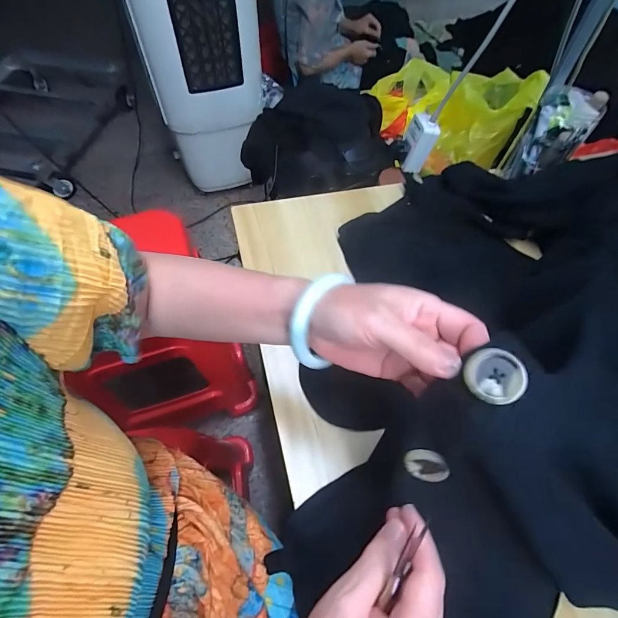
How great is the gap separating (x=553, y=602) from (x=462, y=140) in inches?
28.17

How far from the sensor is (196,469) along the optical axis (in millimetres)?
456

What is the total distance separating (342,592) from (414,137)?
65.4cm

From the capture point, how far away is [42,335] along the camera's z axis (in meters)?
0.183

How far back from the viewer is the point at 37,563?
0.556 ft

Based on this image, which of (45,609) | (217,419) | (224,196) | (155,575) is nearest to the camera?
(45,609)

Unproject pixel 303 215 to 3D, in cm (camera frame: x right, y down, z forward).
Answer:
(-0.8, -15.8, 58.8)

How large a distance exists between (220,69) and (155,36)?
189mm

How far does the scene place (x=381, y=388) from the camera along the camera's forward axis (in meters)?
0.363

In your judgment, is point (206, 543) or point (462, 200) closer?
point (206, 543)

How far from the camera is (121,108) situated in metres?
1.652

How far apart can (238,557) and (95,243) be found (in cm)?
40.8

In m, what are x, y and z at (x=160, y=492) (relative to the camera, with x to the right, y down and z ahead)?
(-0.149, 0.184, 0.349)

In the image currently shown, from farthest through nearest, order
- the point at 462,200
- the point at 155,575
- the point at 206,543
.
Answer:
the point at 462,200, the point at 206,543, the point at 155,575

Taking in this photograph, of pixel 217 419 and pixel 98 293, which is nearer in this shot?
pixel 98 293

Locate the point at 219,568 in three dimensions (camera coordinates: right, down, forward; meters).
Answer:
(-0.102, 0.295, 0.395)

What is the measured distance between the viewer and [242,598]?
15.89 inches

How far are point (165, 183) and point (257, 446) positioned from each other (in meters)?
1.245

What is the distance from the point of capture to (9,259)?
0.515 ft

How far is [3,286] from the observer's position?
15.7 cm

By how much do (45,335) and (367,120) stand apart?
780 mm

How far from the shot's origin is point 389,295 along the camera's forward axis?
216mm

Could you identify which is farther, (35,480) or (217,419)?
(217,419)
